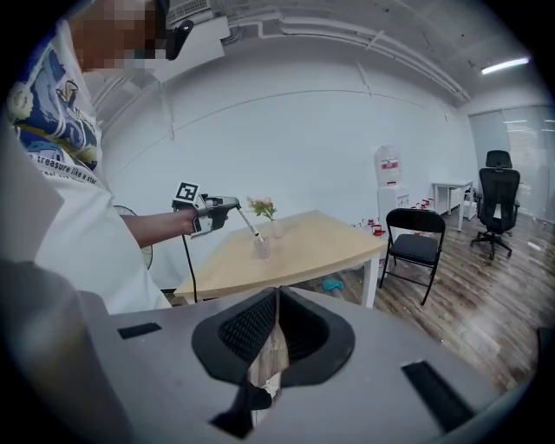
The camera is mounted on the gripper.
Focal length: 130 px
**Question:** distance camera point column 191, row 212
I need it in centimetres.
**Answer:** approx. 32 cm

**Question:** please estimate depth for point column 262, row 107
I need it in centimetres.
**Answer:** approx. 118 cm

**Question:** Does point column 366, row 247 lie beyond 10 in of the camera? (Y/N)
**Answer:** Y

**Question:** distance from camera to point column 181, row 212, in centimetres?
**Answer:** approx. 31 cm

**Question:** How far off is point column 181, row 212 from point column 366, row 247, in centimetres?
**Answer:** approx. 68 cm

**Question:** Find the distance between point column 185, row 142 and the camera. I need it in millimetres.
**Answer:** approx. 1190 mm

